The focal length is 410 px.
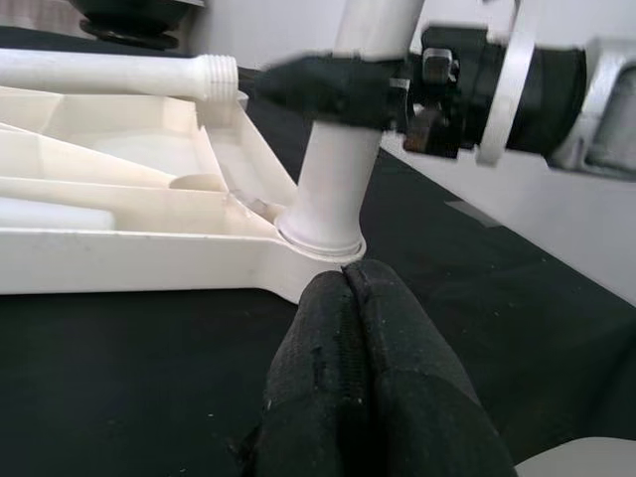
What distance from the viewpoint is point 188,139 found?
39.5 centimetres

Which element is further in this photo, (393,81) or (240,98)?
(240,98)

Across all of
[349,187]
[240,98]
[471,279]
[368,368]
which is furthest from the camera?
[240,98]

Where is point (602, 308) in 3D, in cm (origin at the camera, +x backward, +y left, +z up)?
(-34.3, -24.1, -5.9)

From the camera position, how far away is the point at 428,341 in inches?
2.59

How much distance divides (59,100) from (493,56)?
1.122 feet

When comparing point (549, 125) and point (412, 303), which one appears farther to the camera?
point (549, 125)

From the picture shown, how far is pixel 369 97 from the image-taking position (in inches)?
6.87

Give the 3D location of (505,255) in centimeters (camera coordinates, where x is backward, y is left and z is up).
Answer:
(-38.5, -17.6, -1.6)

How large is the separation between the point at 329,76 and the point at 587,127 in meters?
0.112

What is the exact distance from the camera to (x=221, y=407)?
0.573ft

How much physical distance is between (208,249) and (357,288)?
157 mm

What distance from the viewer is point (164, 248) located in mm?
210

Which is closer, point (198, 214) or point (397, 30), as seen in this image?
point (397, 30)

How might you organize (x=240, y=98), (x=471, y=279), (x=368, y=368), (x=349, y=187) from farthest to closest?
(x=240, y=98), (x=471, y=279), (x=349, y=187), (x=368, y=368)

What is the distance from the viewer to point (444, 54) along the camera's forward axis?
0.173 metres

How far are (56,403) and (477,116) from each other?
21.2 cm

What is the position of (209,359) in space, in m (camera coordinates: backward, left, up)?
(-0.196, 0.055, -0.058)

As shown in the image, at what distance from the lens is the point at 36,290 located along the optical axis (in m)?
0.197

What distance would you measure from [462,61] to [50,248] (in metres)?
0.206

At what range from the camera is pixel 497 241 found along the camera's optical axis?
40.9 cm

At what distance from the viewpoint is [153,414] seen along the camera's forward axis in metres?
0.163

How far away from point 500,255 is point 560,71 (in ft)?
0.792
